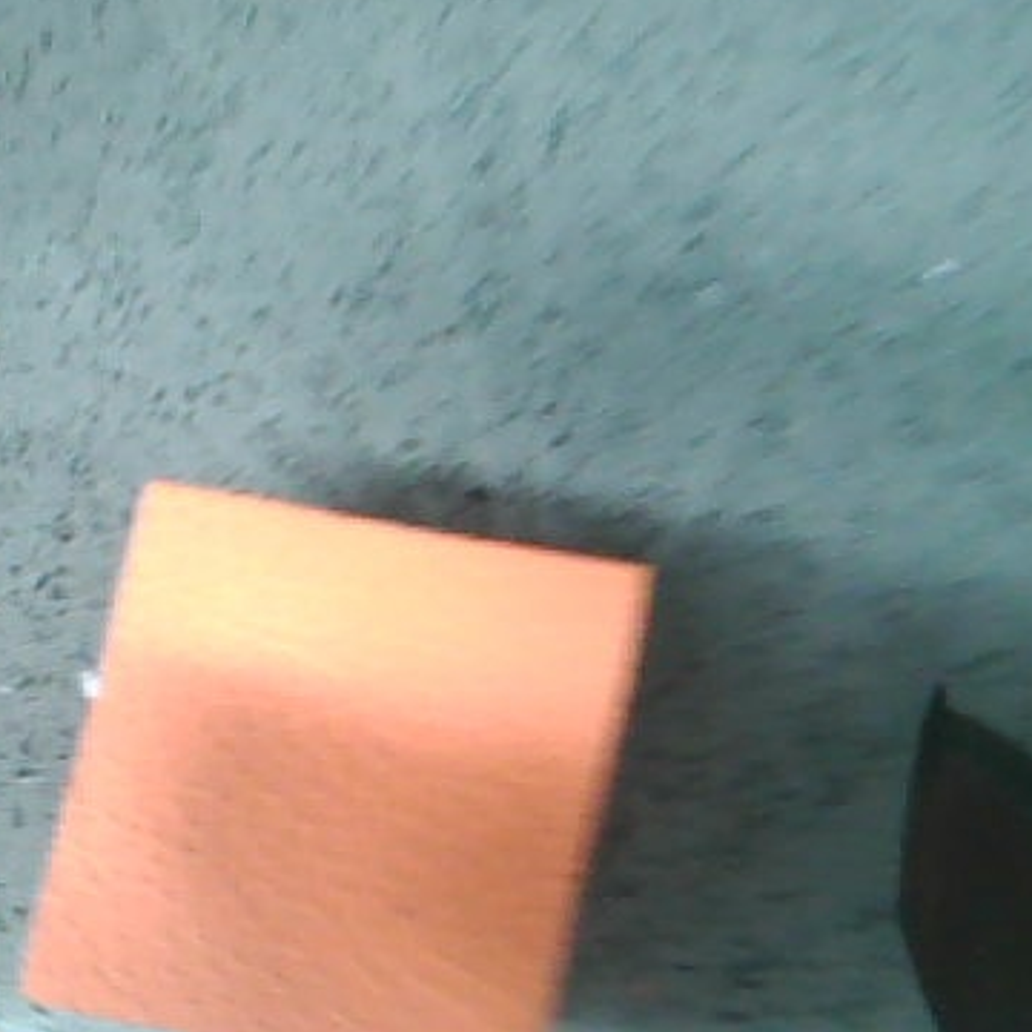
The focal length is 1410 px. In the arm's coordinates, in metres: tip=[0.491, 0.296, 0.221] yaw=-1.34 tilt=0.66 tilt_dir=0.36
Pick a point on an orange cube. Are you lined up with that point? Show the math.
Orange cube: pixel (345, 772)
Going straight down, the gripper lands at: (479, 850)
Offset right in the picture ≈ -0.014 m
Offset up in the picture ≈ 0.009 m
Picture right, in the arm's axes = (cos(yaw), sin(yaw)) = (cos(-1.34), sin(-1.34)) = (0.229, -0.973)
Picture up, in the arm's axes = (-sin(yaw), cos(yaw)) = (0.973, 0.229)
Move = offset right · picture right + offset up · picture up = -0.014 · (0.229, -0.973) + 0.009 · (0.973, 0.229) = (0.006, 0.016) m
Target = tip + move = (0.491, 0.296) + (0.006, 0.016) = (0.497, 0.312) m
Distance to move = √(0.006² + 0.016²) = 0.017 m
Lined up (within 0.02 m)? 0.017 < 0.02, so yes
